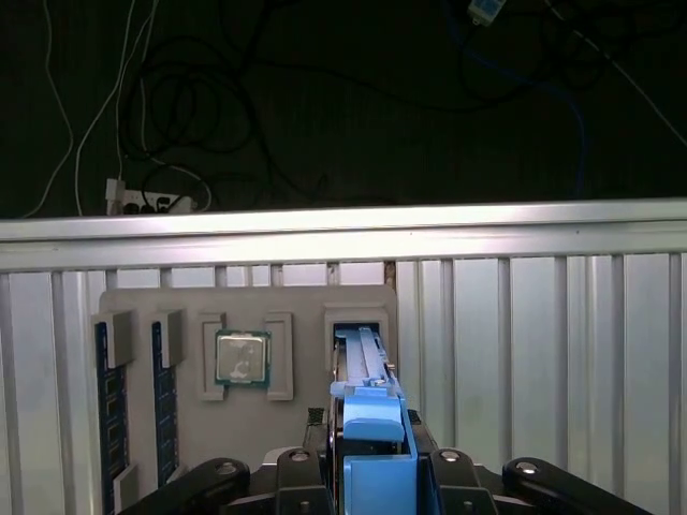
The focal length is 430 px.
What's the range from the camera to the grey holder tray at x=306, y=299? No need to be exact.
29 cm
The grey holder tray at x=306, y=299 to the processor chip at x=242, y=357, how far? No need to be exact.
6 cm
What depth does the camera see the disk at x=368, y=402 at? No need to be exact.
13 cm
